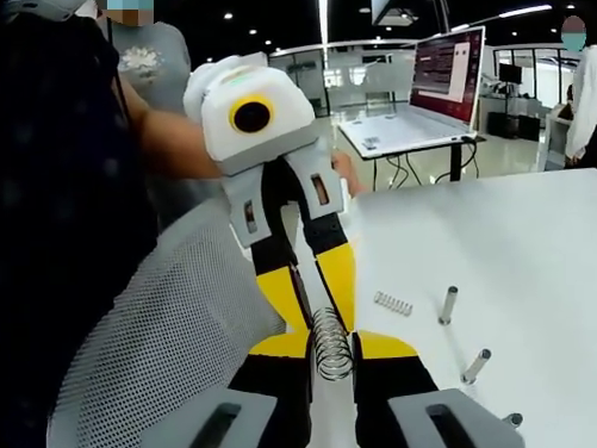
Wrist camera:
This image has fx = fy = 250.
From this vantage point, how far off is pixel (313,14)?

13 ft

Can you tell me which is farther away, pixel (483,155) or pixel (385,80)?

pixel (385,80)

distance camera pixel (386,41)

14 ft

